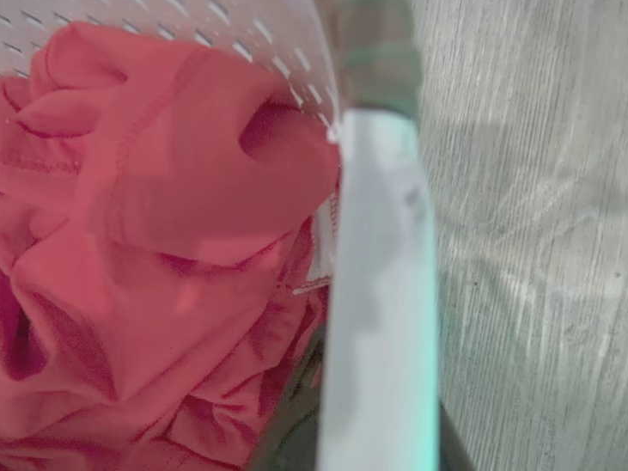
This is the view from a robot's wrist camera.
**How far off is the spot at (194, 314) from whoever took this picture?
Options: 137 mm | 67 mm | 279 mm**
137 mm

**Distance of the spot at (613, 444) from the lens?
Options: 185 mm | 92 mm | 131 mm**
185 mm

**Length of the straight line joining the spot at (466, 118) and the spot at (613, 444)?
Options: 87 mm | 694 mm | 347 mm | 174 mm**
174 mm

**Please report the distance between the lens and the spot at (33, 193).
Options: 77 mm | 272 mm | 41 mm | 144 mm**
144 mm

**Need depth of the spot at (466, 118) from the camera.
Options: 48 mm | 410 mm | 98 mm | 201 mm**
201 mm

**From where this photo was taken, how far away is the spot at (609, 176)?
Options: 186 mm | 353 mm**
186 mm

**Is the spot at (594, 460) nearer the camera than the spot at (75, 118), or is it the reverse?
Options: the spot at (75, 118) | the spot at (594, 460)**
the spot at (75, 118)

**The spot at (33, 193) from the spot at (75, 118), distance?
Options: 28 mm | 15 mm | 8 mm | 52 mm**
28 mm

